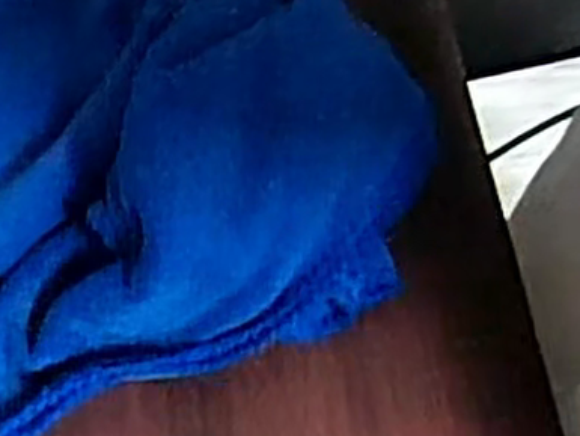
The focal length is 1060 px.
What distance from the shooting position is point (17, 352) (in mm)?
328

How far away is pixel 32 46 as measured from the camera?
1.171 ft

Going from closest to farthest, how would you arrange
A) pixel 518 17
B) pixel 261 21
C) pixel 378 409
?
pixel 261 21 → pixel 378 409 → pixel 518 17

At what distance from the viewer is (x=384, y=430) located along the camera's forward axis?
1.171ft

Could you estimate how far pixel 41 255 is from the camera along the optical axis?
0.333 m

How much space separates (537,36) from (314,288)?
30.2cm

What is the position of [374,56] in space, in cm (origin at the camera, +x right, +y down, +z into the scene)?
(2.6, -5.1, 34.5)

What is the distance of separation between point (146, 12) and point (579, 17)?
1.015 feet

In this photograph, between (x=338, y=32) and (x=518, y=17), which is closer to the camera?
(x=338, y=32)

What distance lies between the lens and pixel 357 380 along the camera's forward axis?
0.362 m

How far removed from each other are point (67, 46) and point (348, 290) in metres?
0.126

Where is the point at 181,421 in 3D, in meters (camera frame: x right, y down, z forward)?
(-0.035, 0.066, 0.340)

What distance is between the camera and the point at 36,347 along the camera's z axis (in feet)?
1.079

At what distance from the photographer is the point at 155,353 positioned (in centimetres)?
32.7

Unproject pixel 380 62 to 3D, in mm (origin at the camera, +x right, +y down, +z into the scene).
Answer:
(28, -49, 344)

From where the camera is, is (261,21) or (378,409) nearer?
(261,21)

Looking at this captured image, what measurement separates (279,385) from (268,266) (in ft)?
0.170

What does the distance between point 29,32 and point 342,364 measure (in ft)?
0.511

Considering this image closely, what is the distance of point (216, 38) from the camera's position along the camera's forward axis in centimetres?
31.7

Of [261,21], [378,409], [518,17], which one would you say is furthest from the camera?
[518,17]

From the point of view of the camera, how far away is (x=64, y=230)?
0.332m

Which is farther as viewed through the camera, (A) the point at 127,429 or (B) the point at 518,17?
(B) the point at 518,17
